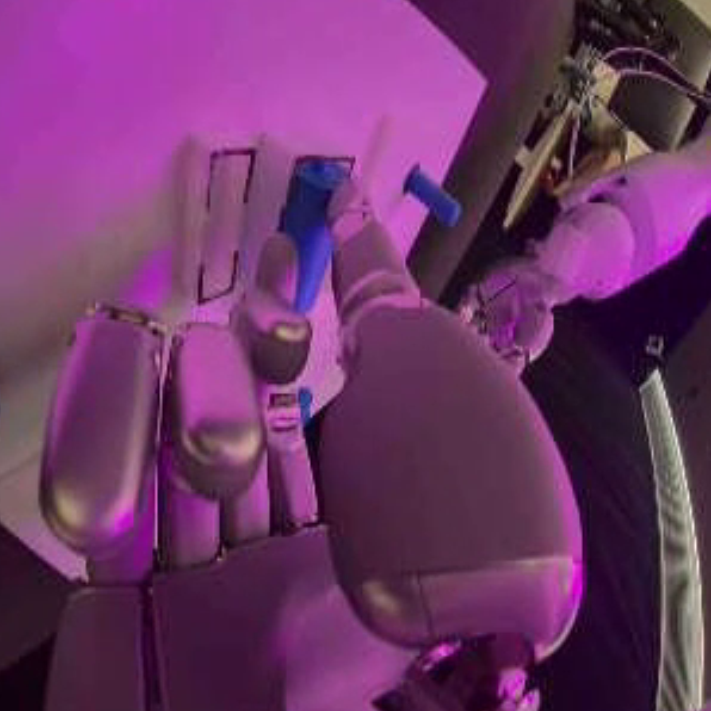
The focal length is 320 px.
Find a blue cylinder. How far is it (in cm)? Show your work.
Location: (444, 208)
Endpoints: (409, 176), (456, 219)
Apparent size = √((456 − 409)² + (219 − 176)²) = 64 px
Real size ≈ 4.2 cm
Depth = focal length × real size ÷ apparent size = 320 × 4.2 ÷ 64 = 21.0 cm
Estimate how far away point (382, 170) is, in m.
0.194
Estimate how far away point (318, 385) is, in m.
0.364
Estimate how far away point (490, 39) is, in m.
0.197
